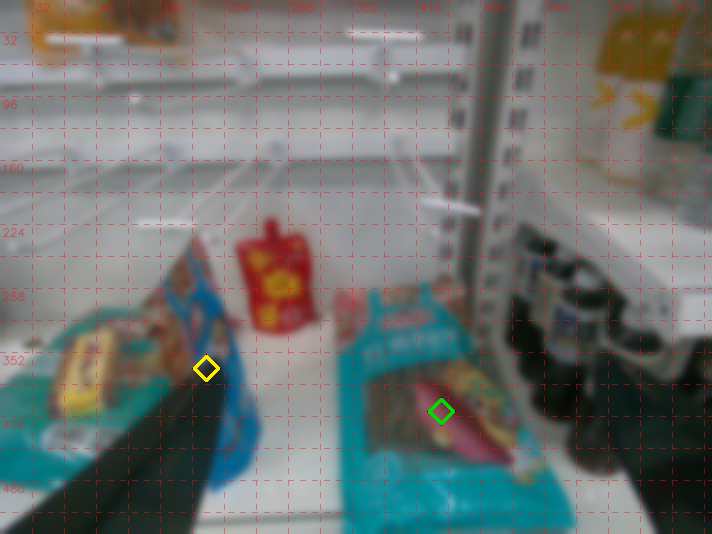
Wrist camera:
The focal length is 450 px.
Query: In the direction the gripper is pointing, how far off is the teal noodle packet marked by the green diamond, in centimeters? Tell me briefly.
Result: Close to 25.1cm.
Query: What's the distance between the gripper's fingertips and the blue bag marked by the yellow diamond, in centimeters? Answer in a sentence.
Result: The blue bag marked by the yellow diamond is 4.2cm away.
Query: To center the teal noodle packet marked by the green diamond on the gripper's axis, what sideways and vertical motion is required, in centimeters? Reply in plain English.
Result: Needs 7.2cm right and 28.2cm down to point at the teal noodle packet marked by the green diamond.
